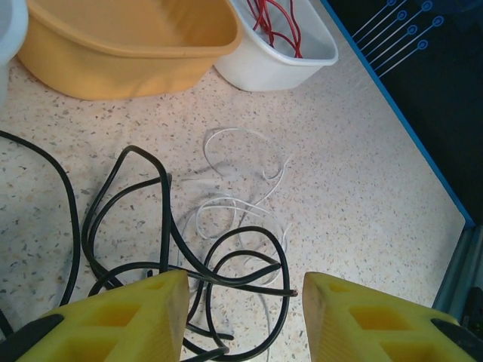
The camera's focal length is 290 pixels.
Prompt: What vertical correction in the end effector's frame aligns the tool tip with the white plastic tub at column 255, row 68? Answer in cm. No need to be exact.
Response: up: 4 cm

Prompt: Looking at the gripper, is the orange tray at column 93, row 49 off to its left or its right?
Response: left

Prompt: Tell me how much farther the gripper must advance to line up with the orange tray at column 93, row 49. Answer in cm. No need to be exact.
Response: 10 cm

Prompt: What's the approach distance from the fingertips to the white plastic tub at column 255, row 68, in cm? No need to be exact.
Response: 23 cm

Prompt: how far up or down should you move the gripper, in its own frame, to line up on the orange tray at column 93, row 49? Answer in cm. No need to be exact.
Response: up: 6 cm

